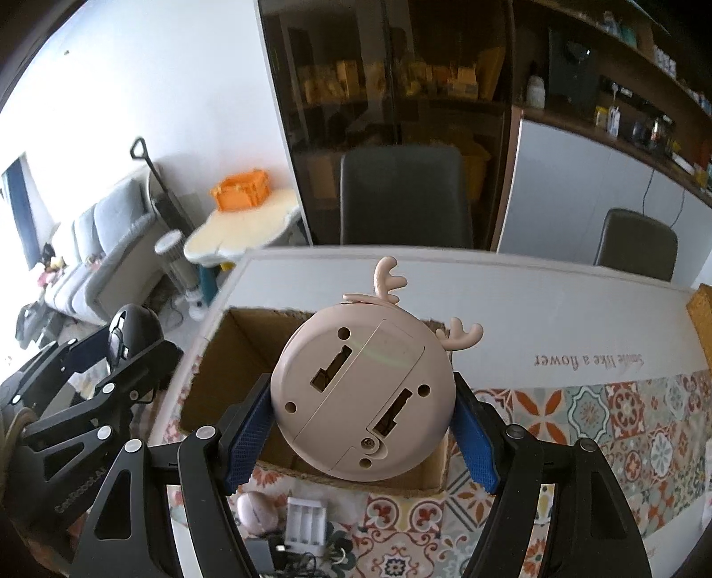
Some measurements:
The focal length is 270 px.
Please report the distance between the lens and the table @ (556, 320). 39.0 cm.
Can you tell how far the box @ (232, 356) is from the camera? 29.0 cm.
what's the real distance the spot at pixel (564, 393) to the table @ (556, 320) 13.9 cm.
Depth to the spot at pixel (440, 532), please. 22.6 cm.
Looking at this photo, is the spot at pixel (564, 393) farther from the camera than the spot at pixel (479, 435)? Answer yes or no. Yes.
Does the gap between the lens and the spot at pixel (270, 400) exceed 5 cm? Answer yes or no. Yes.
